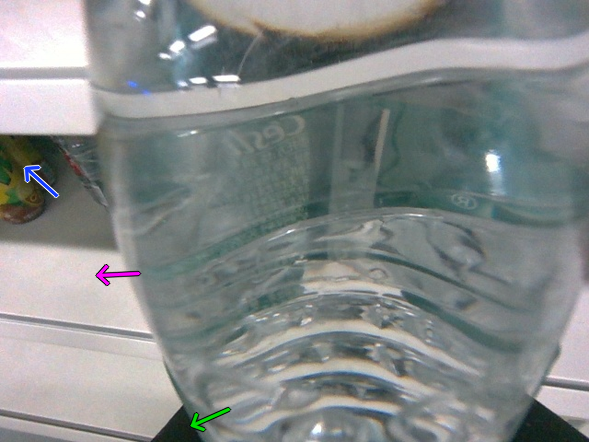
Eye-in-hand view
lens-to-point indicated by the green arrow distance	8 centimeters.
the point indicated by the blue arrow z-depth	54 centimeters.
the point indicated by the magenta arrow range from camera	47 centimeters.
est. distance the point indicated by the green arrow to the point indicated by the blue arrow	61 centimeters.
